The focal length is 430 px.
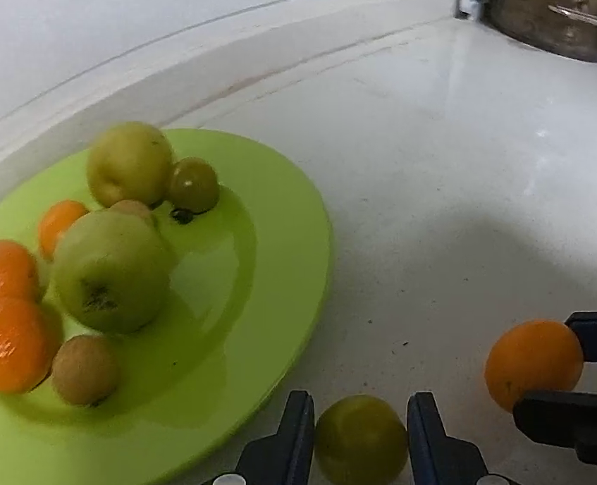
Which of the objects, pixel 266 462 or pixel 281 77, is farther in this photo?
pixel 281 77

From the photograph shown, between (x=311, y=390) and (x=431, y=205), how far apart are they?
12.6cm

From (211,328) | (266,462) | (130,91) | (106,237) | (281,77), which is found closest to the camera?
(266,462)

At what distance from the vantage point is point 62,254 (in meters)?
0.148

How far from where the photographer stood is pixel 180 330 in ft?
0.574

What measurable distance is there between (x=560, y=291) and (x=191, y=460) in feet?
0.583

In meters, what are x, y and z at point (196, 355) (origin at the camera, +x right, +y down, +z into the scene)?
(-0.041, 0.043, 0.162)

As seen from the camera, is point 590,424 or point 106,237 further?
point 106,237

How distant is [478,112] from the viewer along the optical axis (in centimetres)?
31.0

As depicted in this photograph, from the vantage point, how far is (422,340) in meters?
0.168

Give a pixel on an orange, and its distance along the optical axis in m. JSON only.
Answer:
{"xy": [533, 362], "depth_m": 0.112}

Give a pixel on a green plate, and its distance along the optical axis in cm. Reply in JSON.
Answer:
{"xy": [252, 268], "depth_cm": 18.9}

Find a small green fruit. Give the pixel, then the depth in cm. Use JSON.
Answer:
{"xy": [360, 442], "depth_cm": 11.0}

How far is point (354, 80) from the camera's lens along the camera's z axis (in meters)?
0.352

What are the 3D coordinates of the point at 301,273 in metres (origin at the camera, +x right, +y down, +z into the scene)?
(0.001, 0.013, 0.176)

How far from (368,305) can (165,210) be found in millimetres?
121

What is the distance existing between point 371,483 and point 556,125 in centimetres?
31.7

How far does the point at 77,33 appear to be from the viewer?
24.1 centimetres

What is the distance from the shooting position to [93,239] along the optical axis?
15.0cm

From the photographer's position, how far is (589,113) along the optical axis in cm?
32.5
